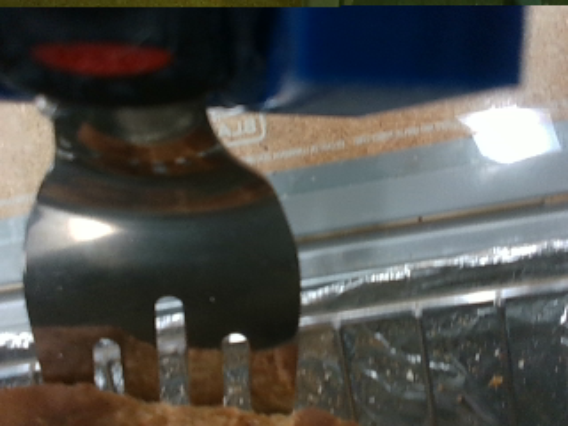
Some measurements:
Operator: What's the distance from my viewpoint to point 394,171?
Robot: 18.0 cm
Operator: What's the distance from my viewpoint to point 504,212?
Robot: 17.3 cm
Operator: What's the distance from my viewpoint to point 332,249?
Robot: 17.3 cm
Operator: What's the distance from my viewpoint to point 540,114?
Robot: 17.8 cm
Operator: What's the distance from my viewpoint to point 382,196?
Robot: 18.0 cm
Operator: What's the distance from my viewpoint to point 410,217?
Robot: 17.8 cm
